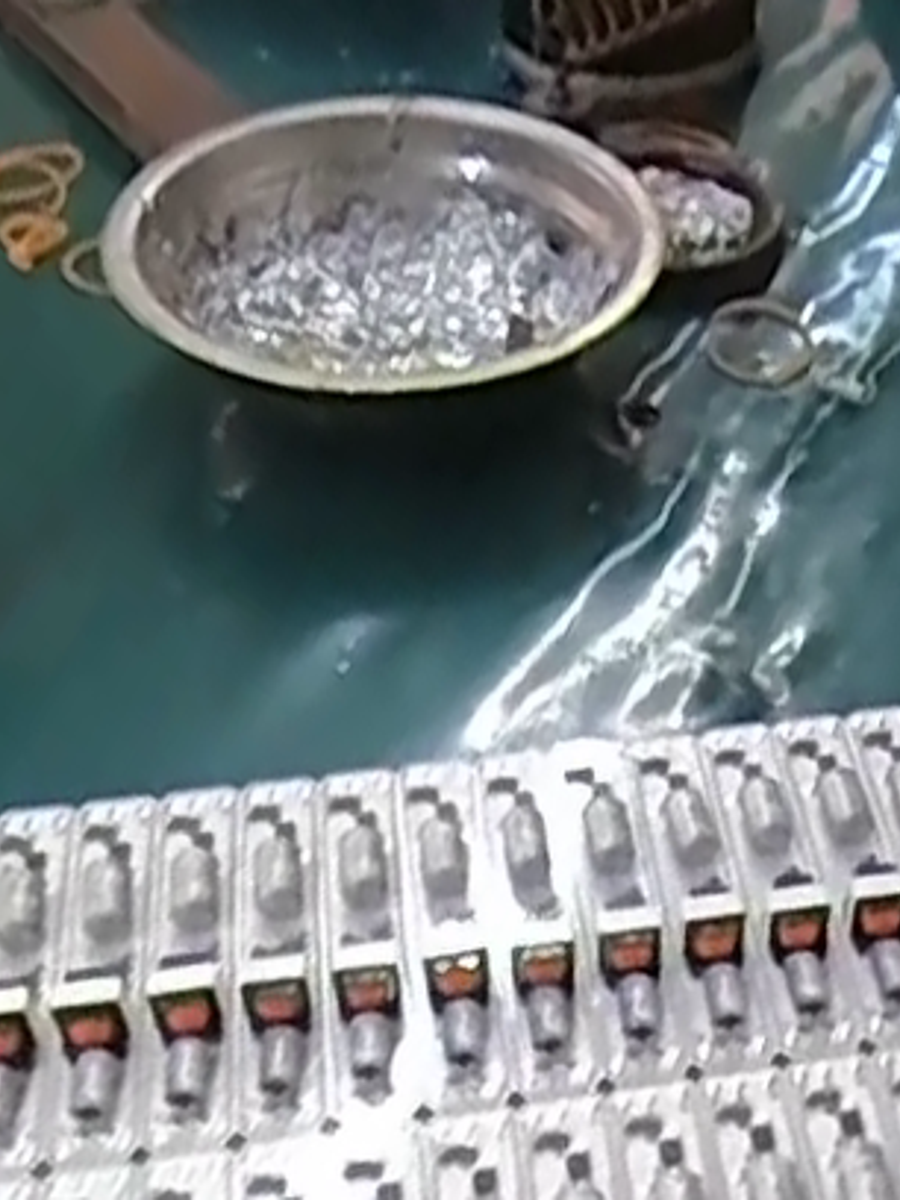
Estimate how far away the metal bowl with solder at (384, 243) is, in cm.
41.3
